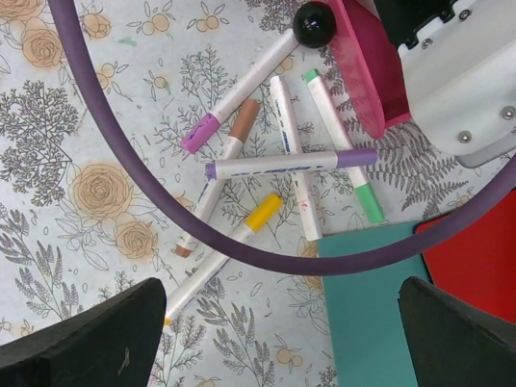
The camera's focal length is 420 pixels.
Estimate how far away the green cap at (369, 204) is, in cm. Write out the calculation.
Actual size ≈ 3.1 cm
Endpoints: (361, 186), (378, 223)
Apparent size = √((378 - 361)² + (223 - 186)²) = 41 px
Distance = focal length · actual size / apparent size = 420 · 3.1 / 41 = 31.8 cm
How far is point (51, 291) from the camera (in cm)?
29.1
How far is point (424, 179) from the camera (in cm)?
32.9
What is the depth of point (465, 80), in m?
0.177
